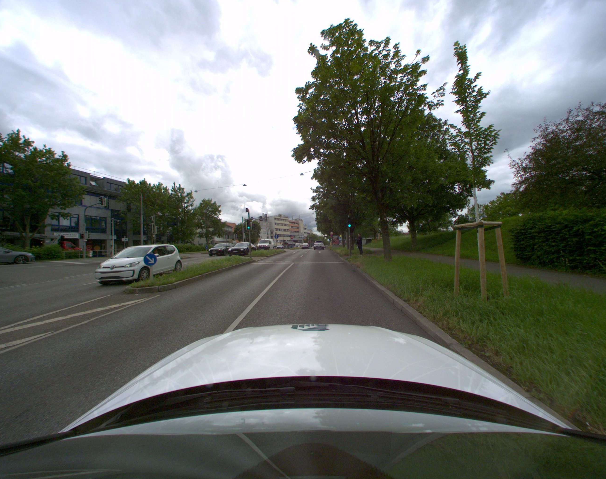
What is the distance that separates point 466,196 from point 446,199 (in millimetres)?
1662

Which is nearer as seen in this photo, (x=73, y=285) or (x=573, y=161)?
(x=573, y=161)

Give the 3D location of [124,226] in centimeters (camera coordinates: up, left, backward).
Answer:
(234, 3318, -4290)

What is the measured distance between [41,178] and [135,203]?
37.6 feet

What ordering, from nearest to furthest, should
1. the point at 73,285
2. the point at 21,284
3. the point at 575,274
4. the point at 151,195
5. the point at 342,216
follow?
1. the point at 575,274
2. the point at 73,285
3. the point at 21,284
4. the point at 342,216
5. the point at 151,195

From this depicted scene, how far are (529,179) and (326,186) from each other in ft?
27.6

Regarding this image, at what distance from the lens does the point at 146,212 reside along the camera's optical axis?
40.7 m

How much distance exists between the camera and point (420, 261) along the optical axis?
9.59 meters

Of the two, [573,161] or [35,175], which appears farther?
[35,175]

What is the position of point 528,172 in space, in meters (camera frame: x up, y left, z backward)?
(2.88, -9.87, -9.74)

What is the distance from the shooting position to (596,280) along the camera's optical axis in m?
5.72

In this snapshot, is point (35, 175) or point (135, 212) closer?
point (35, 175)

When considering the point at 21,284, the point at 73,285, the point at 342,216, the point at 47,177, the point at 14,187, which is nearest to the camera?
the point at 73,285

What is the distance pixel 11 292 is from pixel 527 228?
19.2 meters

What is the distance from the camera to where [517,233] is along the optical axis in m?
8.99

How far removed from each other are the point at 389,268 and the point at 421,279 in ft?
9.38

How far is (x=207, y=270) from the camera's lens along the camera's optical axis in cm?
1014

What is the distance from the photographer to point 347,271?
34.0 feet

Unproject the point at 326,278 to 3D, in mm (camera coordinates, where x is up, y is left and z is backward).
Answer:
(-1502, -915, -8939)

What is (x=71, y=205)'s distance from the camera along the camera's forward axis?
30855mm

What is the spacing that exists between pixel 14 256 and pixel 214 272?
745 inches

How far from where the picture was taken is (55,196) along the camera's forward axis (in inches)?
1094

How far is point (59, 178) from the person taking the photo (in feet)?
99.6
